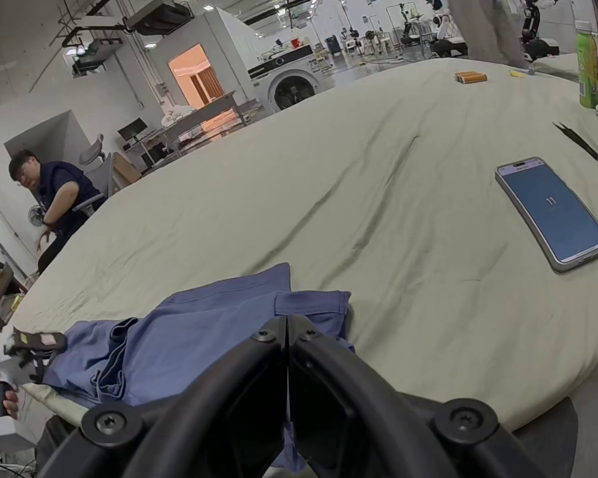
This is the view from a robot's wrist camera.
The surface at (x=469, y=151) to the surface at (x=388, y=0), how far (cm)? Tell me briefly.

About 885.9 cm apart.

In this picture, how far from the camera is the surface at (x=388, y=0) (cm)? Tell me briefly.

Somewhere near 499.2 cm.

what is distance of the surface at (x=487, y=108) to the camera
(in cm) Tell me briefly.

About 35.4 cm.

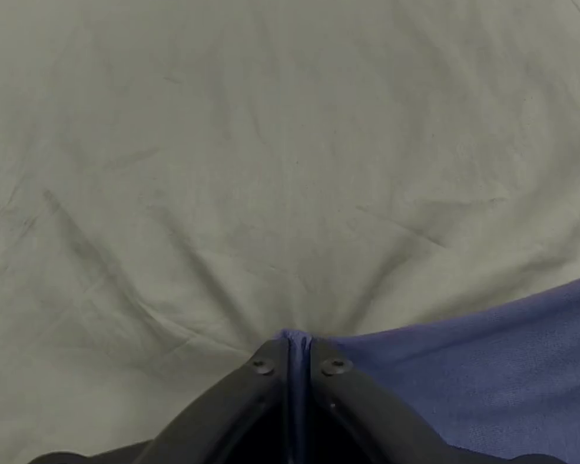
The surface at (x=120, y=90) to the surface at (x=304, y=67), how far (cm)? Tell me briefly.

About 9.2 cm apart.

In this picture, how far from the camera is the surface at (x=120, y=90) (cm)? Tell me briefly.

Somewhere near 14.3 cm.

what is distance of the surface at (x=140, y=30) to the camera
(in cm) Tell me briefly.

About 16.0 cm.

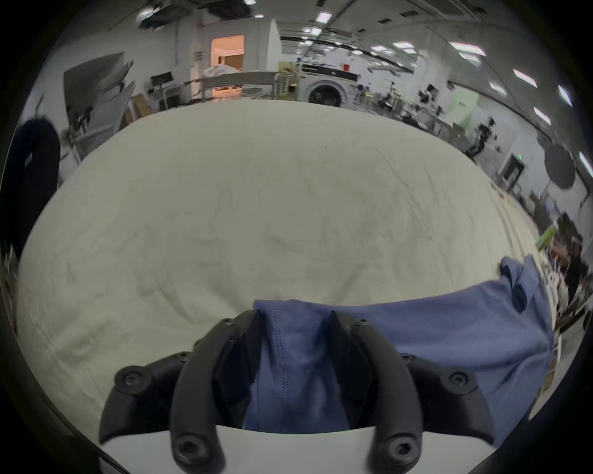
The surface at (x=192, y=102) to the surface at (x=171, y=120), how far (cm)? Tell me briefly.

About 598.8 cm apart.

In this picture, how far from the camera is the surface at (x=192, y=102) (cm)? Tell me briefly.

Somewhere near 382.3 cm.

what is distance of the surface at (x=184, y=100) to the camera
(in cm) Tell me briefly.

About 361.9 cm.

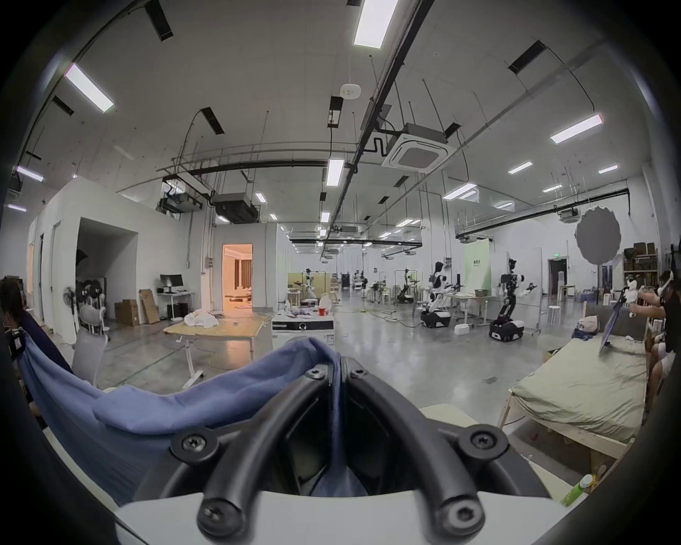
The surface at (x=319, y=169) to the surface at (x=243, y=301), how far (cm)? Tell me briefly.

About 560.0 cm apart.

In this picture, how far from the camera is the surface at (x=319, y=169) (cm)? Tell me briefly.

Somewhere near 694.9 cm.

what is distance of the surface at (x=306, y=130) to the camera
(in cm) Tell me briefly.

About 470.6 cm.

